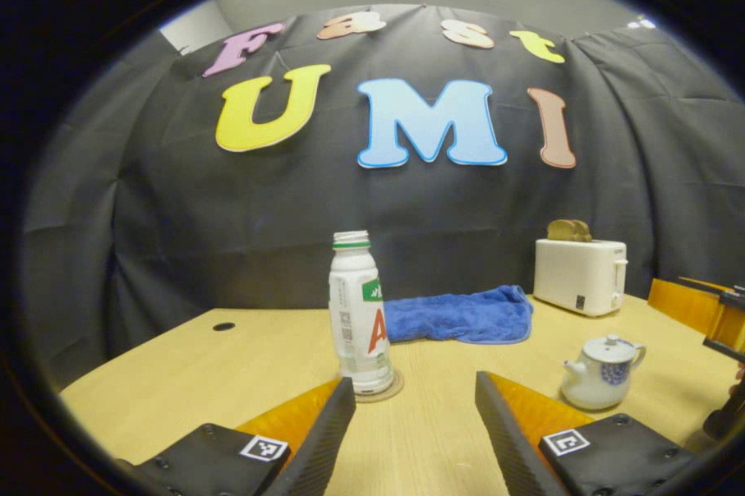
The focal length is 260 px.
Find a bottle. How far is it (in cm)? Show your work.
Position in the image: (356, 292)
Opposite edges: (330, 316), (383, 309)
Span in the image = √((383 - 330)² + (316 - 309)²) = 53 px
True span ≈ 5.6 cm
Distance = focal length · true span / span in the image = 260 · 5.6 / 53 = 27.5 cm
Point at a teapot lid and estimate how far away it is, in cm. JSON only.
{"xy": [611, 350], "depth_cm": 18.0}
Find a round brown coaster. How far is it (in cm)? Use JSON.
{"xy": [395, 387], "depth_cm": 28.8}
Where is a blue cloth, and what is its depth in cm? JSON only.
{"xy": [487, 317], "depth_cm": 46.1}
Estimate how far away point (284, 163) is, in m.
0.553
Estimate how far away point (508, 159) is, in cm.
61.0
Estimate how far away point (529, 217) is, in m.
0.638
